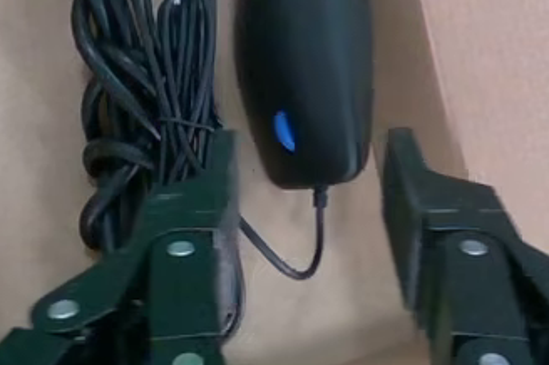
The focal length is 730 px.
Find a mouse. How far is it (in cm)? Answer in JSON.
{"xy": [305, 0], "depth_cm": 26.6}
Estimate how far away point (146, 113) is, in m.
0.262
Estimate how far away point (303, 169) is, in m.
0.278
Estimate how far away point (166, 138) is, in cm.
26.4
